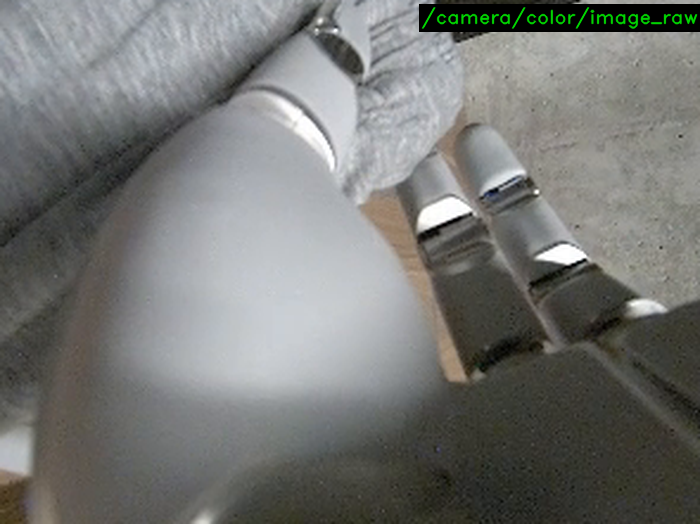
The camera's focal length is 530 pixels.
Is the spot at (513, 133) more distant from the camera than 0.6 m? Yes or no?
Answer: Yes
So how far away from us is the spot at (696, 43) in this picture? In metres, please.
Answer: 0.862 m
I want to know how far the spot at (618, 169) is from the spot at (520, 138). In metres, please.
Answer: 0.152 m
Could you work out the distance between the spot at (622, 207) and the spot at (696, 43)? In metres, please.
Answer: 0.234 m
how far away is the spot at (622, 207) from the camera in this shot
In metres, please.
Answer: 0.888 m
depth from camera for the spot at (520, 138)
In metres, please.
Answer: 0.958 m
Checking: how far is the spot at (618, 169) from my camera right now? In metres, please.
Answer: 0.894 m
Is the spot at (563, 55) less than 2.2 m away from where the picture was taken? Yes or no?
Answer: Yes
